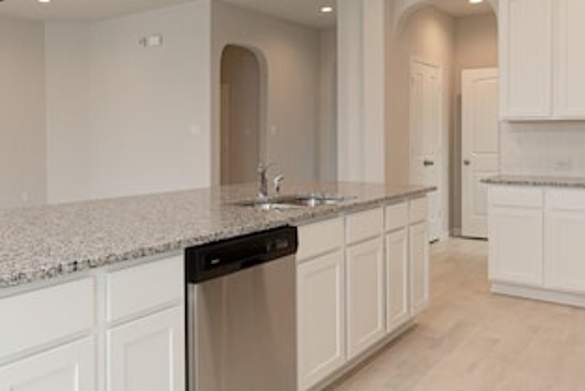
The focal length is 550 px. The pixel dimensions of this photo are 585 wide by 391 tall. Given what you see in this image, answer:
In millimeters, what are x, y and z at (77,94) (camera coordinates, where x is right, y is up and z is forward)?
(-3253, 1542, 8152)

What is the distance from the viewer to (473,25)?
22.7 ft

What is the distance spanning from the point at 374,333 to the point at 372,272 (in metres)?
0.34

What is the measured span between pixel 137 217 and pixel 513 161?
3623 millimetres

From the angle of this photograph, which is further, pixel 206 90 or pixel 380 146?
pixel 206 90

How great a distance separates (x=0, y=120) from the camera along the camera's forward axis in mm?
7540

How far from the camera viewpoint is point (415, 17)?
5.85 m

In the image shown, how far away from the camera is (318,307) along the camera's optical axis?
2.64 m

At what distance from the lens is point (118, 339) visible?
1671 mm

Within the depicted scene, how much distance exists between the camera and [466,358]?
329cm

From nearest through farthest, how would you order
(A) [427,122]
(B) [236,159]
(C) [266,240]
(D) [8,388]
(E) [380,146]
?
(D) [8,388] < (C) [266,240] < (E) [380,146] < (A) [427,122] < (B) [236,159]

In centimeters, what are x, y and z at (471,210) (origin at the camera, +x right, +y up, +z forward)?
(221, -16, 700)

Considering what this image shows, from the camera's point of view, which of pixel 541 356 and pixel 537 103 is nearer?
pixel 541 356

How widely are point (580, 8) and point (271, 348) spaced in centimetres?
349

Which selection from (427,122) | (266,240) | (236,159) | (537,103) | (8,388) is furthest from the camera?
(236,159)

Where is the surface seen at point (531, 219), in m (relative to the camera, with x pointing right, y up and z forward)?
(1.80, -0.17, 4.31)

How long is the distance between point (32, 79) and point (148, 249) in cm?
727

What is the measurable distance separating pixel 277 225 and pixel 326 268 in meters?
0.49

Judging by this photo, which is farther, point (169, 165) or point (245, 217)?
point (169, 165)

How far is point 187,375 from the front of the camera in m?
1.93

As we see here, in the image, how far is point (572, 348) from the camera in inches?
136

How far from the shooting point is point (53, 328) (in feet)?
4.86

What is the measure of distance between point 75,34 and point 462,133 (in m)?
5.72
